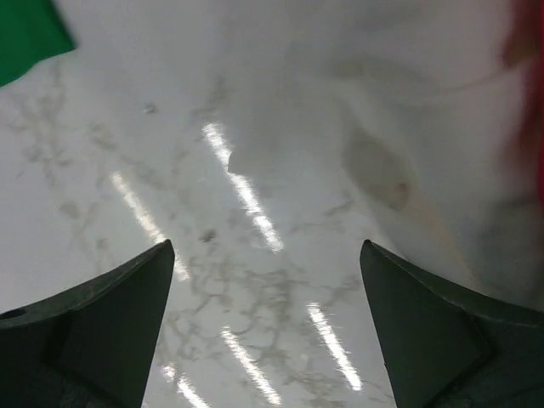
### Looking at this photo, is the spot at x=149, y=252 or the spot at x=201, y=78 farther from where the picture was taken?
the spot at x=201, y=78

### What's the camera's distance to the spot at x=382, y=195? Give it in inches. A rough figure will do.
7 in

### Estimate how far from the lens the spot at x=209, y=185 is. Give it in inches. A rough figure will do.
8 in

